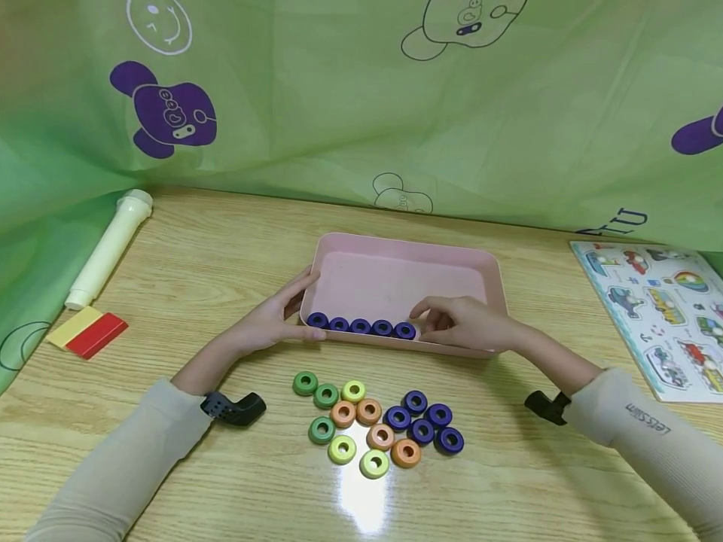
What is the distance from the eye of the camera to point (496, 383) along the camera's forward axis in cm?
45.1

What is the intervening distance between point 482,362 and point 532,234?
303mm

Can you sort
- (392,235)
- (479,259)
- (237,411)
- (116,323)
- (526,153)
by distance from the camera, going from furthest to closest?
(392,235) > (479,259) > (526,153) > (116,323) > (237,411)

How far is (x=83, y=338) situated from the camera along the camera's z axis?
0.42m

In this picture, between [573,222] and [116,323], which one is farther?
[573,222]

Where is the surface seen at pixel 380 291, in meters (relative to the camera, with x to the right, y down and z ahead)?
(0.027, 0.034, 0.520)

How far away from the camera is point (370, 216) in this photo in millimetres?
637

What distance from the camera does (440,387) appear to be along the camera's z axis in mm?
441

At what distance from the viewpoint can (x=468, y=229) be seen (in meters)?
0.64

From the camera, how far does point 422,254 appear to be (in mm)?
547

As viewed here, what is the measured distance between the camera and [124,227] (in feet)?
1.68

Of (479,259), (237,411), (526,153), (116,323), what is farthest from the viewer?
(479,259)

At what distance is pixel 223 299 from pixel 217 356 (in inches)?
5.30

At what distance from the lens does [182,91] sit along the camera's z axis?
48.0 cm

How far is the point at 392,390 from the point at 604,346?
0.31 metres

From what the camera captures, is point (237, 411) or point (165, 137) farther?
point (165, 137)

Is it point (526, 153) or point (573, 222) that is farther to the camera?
point (573, 222)

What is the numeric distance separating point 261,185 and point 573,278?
553 mm

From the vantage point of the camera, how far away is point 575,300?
0.55 meters

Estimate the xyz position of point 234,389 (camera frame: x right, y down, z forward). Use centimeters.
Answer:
(-14.9, 15.4, 40.9)

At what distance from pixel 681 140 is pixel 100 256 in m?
0.73

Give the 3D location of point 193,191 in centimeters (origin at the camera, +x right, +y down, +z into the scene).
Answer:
(-30.7, -16.1, 63.2)

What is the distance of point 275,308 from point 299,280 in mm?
59
